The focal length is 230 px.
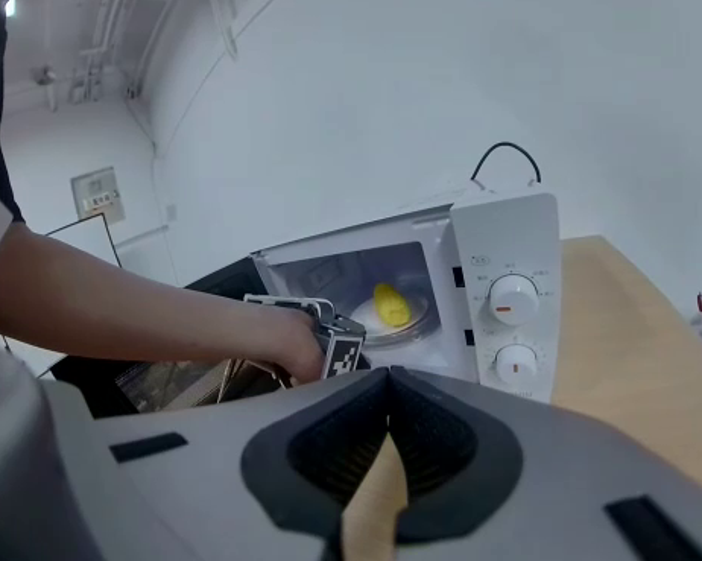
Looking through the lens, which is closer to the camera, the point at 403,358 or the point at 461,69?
the point at 403,358

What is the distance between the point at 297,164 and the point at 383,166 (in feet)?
1.346

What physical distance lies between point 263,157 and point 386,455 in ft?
3.889

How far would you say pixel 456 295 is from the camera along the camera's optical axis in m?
0.212

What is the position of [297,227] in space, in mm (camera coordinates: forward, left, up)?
(1069, 259, 247)

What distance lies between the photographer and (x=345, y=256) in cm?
55.7

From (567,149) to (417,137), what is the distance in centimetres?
44.7

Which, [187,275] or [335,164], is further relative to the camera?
[187,275]

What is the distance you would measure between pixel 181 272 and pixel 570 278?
3.241 metres

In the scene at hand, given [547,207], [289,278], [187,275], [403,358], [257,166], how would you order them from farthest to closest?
[187,275] > [257,166] > [289,278] > [403,358] > [547,207]

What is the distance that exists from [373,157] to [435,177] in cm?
23.0

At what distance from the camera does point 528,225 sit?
12.2 cm

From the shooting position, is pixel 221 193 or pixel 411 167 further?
pixel 221 193

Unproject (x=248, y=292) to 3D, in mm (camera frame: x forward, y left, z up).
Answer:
(369, 167, -21)

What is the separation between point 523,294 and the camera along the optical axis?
134mm

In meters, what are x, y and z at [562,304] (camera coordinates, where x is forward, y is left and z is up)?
(0.290, -0.354, -0.052)

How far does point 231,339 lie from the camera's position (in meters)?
0.190

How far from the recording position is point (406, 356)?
12.46 inches

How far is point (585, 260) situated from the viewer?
0.358 metres

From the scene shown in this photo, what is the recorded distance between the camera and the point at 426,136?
58.5 centimetres

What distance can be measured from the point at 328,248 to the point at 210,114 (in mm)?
1506

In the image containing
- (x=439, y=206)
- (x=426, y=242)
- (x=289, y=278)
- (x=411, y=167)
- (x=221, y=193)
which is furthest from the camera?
(x=221, y=193)

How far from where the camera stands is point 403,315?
0.355 m
